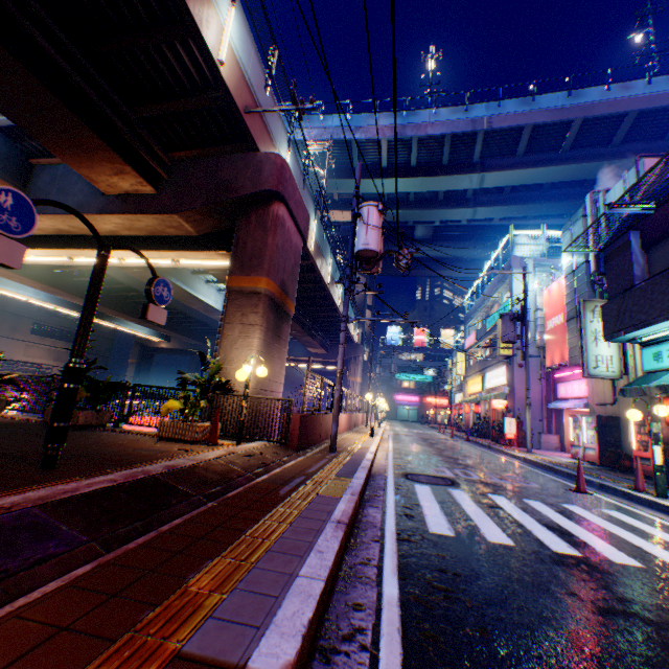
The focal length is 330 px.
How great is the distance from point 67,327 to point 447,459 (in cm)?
5569

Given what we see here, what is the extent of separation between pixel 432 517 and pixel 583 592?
7.06 feet

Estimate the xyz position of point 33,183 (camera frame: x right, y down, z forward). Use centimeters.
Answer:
(-1112, -559, 1238)

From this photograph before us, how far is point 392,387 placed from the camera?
71812 mm

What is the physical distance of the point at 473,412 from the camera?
33.2 m

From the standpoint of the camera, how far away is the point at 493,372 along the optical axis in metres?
26.2

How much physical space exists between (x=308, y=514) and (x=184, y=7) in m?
10.1

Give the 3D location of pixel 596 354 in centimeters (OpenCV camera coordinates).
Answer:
(1098, 86, 1403)

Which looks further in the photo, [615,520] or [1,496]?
[615,520]

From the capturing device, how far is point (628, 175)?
1444 centimetres

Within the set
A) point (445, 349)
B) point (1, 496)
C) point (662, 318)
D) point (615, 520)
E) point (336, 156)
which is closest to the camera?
point (1, 496)

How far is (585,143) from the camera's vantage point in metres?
28.0

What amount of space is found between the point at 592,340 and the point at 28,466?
58.8 ft

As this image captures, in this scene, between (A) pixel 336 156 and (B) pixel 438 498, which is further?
(A) pixel 336 156

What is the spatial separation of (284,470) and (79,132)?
10277 millimetres

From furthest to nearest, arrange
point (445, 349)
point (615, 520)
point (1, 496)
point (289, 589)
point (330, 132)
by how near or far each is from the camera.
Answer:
point (445, 349) → point (330, 132) → point (615, 520) → point (1, 496) → point (289, 589)

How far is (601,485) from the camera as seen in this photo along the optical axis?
9141 mm

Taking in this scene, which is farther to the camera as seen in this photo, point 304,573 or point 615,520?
point 615,520

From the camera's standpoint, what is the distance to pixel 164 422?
7883mm

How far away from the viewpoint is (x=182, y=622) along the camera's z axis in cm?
197

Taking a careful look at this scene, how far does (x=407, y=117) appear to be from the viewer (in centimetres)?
2920

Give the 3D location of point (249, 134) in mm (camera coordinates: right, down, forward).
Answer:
(-2652, -6232, 10414)

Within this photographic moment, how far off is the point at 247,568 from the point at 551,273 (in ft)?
76.9
